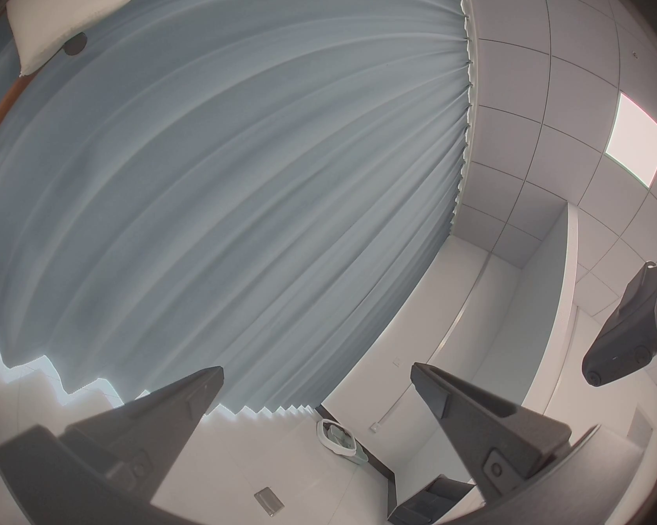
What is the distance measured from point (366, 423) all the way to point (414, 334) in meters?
1.070

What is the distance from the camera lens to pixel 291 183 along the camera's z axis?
59.2 cm

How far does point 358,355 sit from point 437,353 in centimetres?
85.9

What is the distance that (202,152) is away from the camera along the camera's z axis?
0.374 metres

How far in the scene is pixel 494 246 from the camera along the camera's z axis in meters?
2.152

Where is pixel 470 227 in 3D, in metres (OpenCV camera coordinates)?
(1.776, -0.442, 2.245)

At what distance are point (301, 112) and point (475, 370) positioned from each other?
8.239 ft

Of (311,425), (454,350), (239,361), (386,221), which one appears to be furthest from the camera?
(454,350)

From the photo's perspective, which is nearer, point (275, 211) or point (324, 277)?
point (275, 211)

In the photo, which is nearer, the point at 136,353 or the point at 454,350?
the point at 136,353

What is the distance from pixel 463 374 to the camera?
5.601 feet

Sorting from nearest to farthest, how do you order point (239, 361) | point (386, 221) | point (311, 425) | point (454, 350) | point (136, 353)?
point (136, 353) → point (239, 361) → point (386, 221) → point (311, 425) → point (454, 350)

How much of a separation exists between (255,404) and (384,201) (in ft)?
4.339

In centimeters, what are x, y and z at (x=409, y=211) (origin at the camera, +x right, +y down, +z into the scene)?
(50.4, -31.7, 120.5)

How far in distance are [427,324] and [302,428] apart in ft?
5.326

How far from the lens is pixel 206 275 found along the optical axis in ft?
1.728

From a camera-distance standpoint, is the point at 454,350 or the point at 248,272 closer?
the point at 248,272

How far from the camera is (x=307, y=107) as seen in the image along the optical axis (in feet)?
1.632

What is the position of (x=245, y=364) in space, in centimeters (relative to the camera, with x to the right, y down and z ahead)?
(-34.5, 43.3, 75.8)

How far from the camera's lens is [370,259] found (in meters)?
1.119

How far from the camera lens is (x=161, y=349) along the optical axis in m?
0.492

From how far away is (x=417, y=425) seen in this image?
157.7 centimetres

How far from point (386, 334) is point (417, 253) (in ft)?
3.160
